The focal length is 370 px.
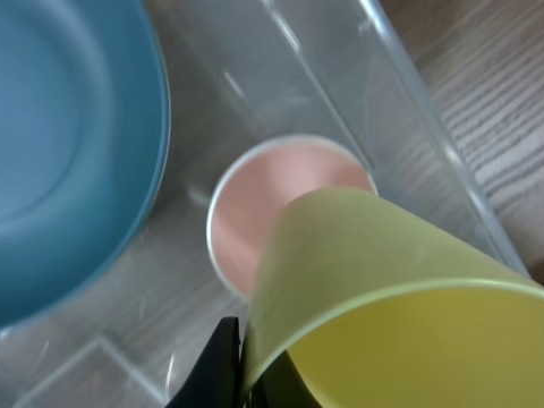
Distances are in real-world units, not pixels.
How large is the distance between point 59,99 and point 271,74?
12.3cm

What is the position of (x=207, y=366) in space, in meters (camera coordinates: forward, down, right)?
(0.066, 0.030, -0.012)

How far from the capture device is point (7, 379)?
22.3cm

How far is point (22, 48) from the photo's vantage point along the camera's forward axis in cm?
17.5

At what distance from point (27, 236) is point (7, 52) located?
9.4cm

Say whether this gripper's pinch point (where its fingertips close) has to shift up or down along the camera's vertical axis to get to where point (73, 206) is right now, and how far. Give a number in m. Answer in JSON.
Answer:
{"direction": "up", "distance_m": 0.033}

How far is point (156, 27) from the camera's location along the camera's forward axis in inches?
8.30

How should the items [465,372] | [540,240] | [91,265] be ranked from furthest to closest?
1. [540,240]
2. [91,265]
3. [465,372]

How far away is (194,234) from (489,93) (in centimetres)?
23.0

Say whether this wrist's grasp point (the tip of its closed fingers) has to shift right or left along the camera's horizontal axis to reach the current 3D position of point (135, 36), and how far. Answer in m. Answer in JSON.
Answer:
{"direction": "left", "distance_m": 0.052}

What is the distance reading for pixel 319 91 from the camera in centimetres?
24.1

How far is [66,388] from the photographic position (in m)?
0.233

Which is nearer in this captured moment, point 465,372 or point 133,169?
point 465,372

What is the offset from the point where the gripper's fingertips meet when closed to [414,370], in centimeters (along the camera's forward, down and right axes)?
(2.1, 1.7, 5.1)

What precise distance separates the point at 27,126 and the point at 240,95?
121 millimetres

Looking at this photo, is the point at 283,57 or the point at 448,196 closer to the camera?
the point at 283,57

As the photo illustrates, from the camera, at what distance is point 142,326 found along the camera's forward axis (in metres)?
0.239

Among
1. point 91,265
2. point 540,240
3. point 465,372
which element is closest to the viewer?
point 465,372

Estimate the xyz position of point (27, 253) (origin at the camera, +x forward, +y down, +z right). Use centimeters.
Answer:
(18.5, 2.6, -12.9)

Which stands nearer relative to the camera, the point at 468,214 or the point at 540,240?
the point at 468,214

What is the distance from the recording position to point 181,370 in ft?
0.823

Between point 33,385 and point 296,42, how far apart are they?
279mm

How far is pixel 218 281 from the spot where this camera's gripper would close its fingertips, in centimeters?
15.4

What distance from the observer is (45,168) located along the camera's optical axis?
19.1cm

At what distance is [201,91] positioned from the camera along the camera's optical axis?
0.223 m

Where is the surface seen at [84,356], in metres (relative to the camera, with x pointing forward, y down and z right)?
(0.232, 0.100, -0.123)
